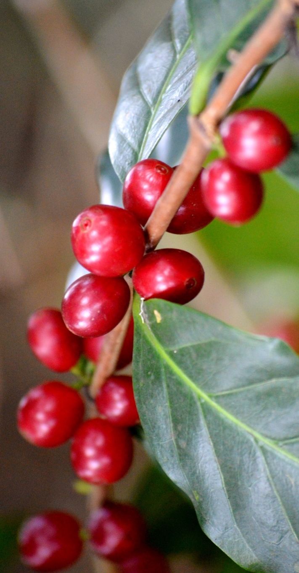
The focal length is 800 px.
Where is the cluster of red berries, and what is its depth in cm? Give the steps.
Position in the image: (107, 308)
Opposite edges: (35, 566), (238, 113)
Span in pixels = √((238 − 35)² + (566 − 113)²) = 496 px
True span ≈ 10.8 cm
Distance from the camera = focal length × true span ÷ span in pixels = 800 × 10.8 ÷ 496 = 17.4 cm
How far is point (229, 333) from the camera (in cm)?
16.0
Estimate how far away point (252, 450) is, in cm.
16.2
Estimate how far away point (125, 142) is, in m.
0.192
